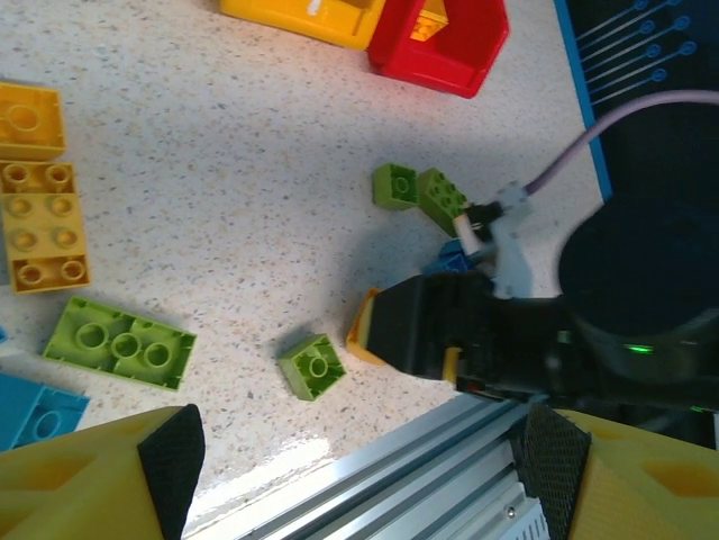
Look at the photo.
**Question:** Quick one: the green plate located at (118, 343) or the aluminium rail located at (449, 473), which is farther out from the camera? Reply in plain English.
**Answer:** It would be the aluminium rail.

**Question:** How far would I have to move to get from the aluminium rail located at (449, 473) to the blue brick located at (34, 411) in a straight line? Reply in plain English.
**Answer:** 0.306 m

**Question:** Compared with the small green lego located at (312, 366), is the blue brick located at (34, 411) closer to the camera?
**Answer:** Yes.

